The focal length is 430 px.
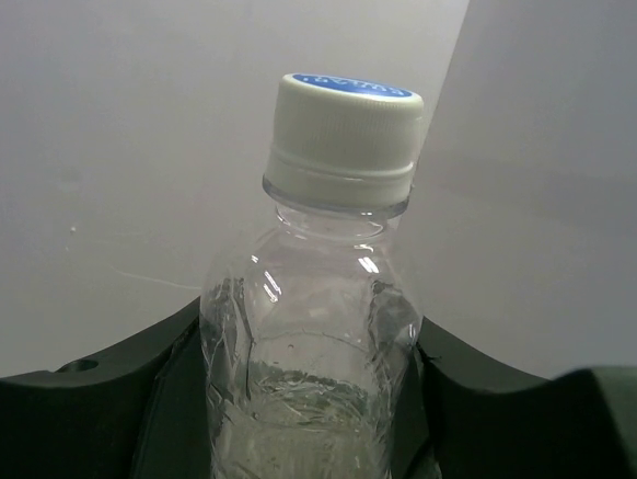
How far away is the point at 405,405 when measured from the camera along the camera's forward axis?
0.317 ft

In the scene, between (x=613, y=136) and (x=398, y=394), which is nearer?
(x=398, y=394)

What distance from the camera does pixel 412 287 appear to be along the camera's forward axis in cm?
59.9

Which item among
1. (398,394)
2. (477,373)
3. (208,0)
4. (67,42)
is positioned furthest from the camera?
(208,0)

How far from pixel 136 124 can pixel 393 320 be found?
1.316 ft

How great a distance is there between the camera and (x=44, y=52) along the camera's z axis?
38.3cm

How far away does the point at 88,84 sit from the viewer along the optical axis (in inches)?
15.92

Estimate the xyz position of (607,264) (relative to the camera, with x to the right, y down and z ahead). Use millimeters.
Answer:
(275, 24, 399)

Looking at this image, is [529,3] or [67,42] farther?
[529,3]

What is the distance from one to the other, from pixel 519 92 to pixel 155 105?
0.409 m

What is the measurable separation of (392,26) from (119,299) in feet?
1.516

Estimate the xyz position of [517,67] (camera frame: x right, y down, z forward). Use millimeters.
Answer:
(238, -206, 508)

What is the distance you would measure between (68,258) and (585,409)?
1.577 feet

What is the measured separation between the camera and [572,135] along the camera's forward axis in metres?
0.444

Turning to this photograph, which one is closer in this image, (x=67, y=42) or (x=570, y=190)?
(x=67, y=42)

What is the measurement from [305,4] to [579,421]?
0.528 m

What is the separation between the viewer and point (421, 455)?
81 mm

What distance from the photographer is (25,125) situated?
38.8 centimetres

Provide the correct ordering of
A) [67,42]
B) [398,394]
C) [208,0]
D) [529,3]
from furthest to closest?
[529,3] > [208,0] > [67,42] > [398,394]

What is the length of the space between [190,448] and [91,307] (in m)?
0.414

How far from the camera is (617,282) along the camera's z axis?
0.390 meters

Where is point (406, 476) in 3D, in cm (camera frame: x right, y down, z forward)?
(2.0, 5.4, 9.6)

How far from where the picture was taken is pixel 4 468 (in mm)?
46
